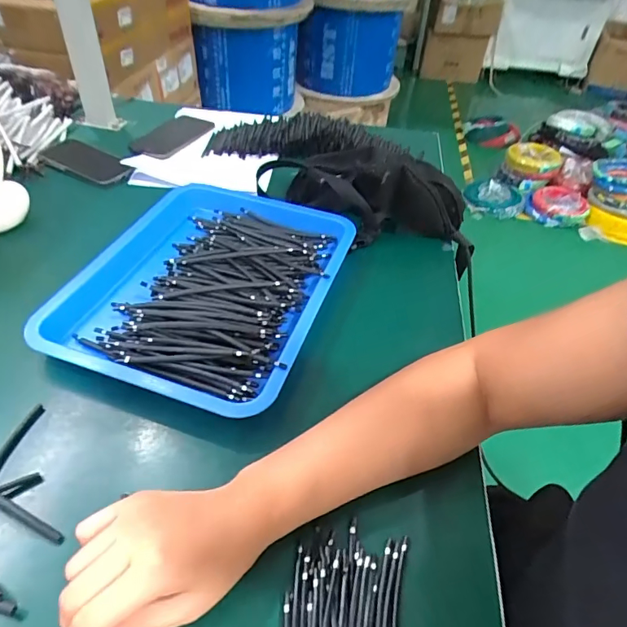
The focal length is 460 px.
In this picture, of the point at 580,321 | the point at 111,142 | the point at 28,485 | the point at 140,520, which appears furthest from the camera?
the point at 111,142

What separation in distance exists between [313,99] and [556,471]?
2.23 m

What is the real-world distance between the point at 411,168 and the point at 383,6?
1.93m

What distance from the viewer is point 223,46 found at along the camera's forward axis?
170.2cm

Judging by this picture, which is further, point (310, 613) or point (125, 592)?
point (310, 613)

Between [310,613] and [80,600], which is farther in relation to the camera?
[310,613]

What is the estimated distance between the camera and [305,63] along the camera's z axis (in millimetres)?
2115

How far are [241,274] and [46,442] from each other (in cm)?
25.2

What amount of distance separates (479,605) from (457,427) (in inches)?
4.91

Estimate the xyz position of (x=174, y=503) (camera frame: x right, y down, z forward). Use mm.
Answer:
(-94, 129, 313)

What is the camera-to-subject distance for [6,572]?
334 millimetres

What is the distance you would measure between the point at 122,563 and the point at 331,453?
159mm

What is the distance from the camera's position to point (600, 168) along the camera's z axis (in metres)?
2.09

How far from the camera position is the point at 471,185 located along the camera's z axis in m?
2.29

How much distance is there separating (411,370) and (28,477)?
33.1 cm

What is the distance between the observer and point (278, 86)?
200.9 cm

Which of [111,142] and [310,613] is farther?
[111,142]

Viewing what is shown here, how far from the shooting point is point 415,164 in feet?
2.11

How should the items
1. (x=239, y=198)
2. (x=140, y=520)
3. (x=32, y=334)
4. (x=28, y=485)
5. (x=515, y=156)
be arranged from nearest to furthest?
(x=140, y=520)
(x=28, y=485)
(x=32, y=334)
(x=239, y=198)
(x=515, y=156)

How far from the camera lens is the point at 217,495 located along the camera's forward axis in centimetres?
33.7

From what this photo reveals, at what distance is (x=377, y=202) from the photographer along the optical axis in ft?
2.07

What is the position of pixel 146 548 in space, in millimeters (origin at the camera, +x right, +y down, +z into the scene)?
(-99, 139, 275)

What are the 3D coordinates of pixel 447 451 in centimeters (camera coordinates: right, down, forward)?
(11.1, 11.5, 38.6)
